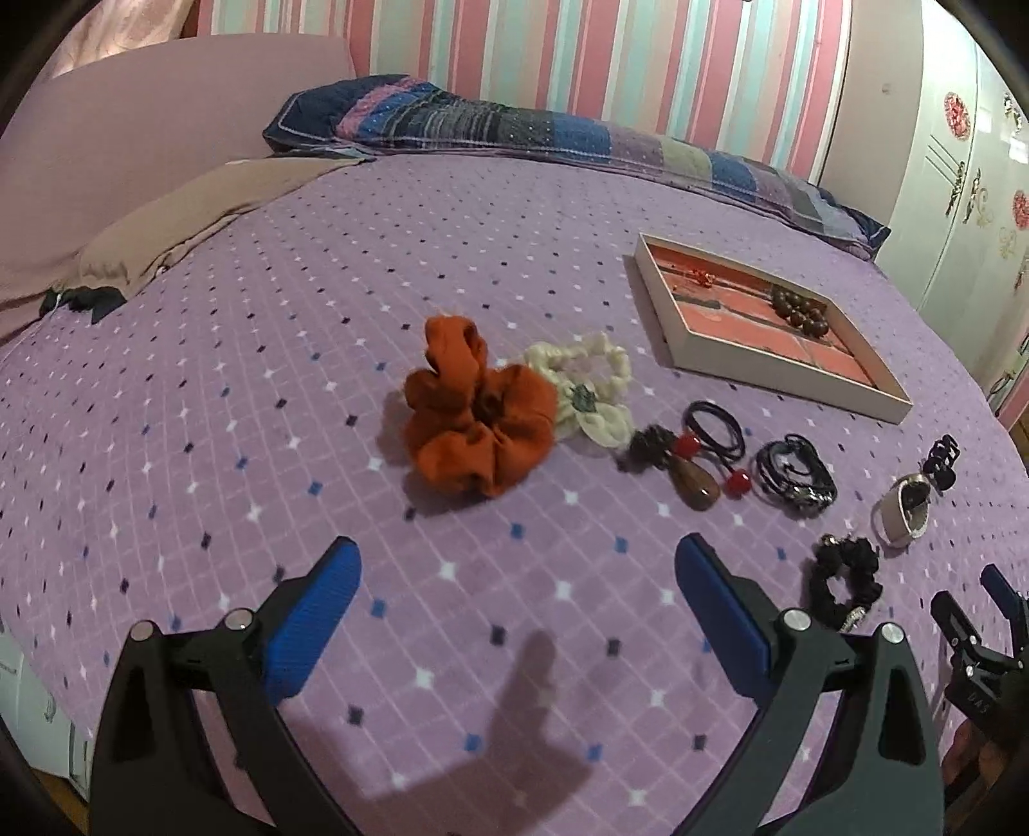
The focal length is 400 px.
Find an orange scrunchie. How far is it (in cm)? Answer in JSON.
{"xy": [480, 427], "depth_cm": 18.5}
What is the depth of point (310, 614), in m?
0.079
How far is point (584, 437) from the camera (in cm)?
23.4
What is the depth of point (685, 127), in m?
1.271
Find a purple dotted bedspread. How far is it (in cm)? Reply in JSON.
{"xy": [519, 671], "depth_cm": 14.4}
